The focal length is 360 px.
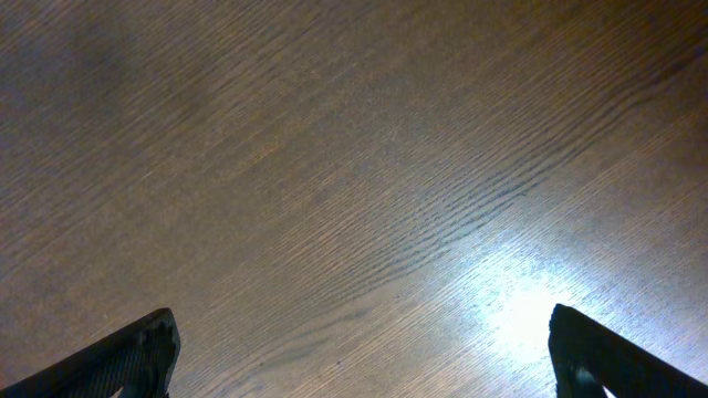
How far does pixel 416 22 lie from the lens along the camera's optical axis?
24.2cm

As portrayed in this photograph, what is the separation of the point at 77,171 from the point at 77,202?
0.021 meters

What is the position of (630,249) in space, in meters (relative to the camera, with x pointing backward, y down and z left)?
(-0.279, 0.041, -0.219)

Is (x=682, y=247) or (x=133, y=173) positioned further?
(x=682, y=247)

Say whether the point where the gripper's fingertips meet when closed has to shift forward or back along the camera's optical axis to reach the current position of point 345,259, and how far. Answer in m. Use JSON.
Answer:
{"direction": "forward", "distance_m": 0.163}

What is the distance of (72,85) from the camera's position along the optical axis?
0.226 m

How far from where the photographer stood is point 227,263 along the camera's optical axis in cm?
25.0

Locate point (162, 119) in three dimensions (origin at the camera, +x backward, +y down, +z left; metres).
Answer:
(-0.234, -0.051, 0.124)

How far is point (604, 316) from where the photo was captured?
0.284 meters

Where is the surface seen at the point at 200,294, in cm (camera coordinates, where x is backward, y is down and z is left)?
(-25.1, 6.8, 10.5)

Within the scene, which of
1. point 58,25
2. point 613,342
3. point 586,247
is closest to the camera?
point 613,342

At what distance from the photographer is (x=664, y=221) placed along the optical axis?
0.279m

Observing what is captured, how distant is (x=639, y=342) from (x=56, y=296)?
44.1 centimetres

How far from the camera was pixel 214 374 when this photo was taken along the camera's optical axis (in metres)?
0.259

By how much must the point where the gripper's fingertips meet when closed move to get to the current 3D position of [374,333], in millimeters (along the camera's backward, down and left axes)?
(-172, 66, -18)

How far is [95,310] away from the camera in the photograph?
0.802 ft

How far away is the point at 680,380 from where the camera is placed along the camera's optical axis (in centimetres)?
6.0

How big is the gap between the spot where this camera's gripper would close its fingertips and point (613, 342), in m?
0.059

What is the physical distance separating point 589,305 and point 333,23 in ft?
0.941

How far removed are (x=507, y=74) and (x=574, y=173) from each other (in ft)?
0.296

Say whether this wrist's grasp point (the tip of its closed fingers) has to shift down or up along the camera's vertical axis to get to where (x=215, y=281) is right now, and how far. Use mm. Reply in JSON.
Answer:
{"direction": "down", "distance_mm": 24}

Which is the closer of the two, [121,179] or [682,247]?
[121,179]

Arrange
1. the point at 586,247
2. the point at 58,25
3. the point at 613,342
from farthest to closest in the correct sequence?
the point at 586,247 → the point at 58,25 → the point at 613,342

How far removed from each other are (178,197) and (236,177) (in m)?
0.041

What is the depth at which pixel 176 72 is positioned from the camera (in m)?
0.231

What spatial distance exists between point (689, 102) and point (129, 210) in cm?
41.2
